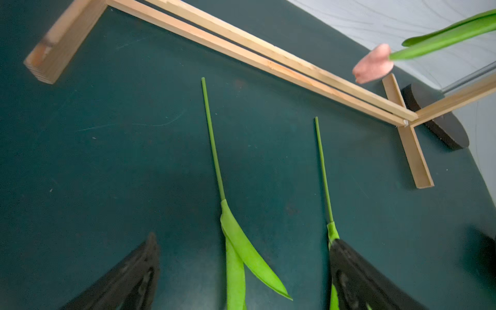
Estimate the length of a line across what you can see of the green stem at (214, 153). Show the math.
Real size ≈ 15.8 cm
Edge pixels: (202, 77), (223, 200)
Size in pixels = √((223 − 202)² + (200 − 77)²) = 125 px
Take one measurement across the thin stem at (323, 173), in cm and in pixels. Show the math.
Real size ≈ 15.9 cm
Edge pixels: (315, 117), (331, 222)
Size in pixels = √((331 − 315)² + (222 − 117)²) = 106 px
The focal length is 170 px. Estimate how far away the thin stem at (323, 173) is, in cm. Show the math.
Depth = focal length × real size ÷ size in pixels = 170 × 15.9 ÷ 106 = 25.5 cm
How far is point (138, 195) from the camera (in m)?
0.170
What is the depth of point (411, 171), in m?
0.355
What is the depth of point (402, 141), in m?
0.380
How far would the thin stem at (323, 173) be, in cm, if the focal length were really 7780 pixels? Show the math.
Depth = focal length × real size ÷ size in pixels = 7780 × 15.9 ÷ 106 = 1167.0 cm
